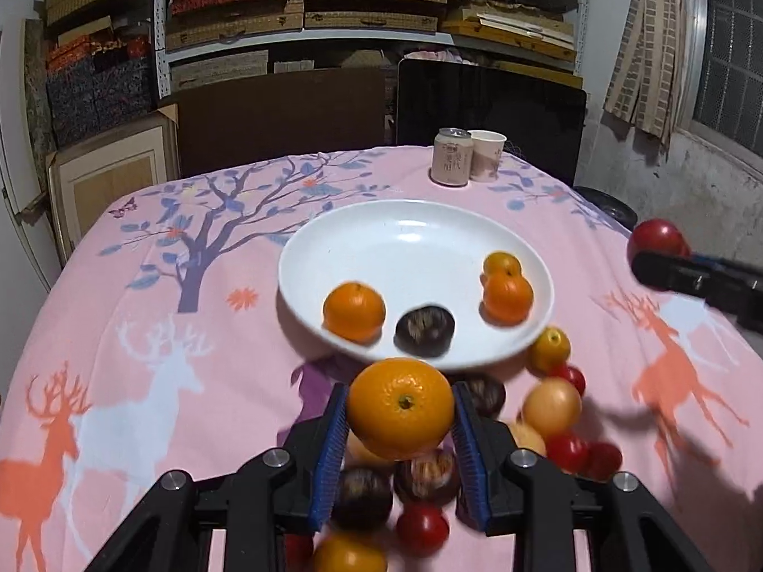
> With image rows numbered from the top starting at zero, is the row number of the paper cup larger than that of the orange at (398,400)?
no
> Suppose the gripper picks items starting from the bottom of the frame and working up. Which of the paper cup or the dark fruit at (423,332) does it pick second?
the paper cup
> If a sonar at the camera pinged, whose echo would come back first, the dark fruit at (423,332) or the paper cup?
the dark fruit
